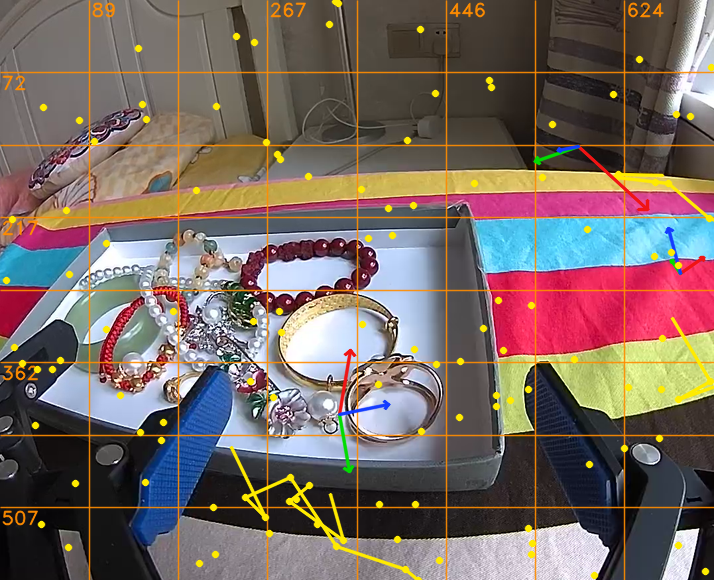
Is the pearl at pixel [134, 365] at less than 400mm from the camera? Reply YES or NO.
YES.
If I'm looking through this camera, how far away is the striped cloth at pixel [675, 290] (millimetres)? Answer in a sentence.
From the lens, the striped cloth at pixel [675, 290] is about 203mm away.
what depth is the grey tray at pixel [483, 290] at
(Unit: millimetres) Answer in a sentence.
The z-distance from the camera to the grey tray at pixel [483, 290] is 186mm.
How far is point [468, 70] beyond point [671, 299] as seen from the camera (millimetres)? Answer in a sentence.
From the camera, point [468, 70] is more distant than point [671, 299] by 666mm.
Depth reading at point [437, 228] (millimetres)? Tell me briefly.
Along the camera's viewing axis, point [437, 228] is 258mm out.
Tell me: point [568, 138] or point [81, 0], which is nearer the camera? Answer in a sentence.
From the camera's viewpoint, the closer of point [568, 138] and point [81, 0] is point [568, 138].
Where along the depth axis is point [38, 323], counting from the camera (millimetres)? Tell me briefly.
Point [38, 323] has a depth from the camera of 224mm.
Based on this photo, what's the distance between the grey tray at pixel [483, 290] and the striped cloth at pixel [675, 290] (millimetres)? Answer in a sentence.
The grey tray at pixel [483, 290] and the striped cloth at pixel [675, 290] sit about 144mm from each other.
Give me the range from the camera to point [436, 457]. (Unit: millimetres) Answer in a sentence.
From where the picture was taken, point [436, 457] is about 154mm away.
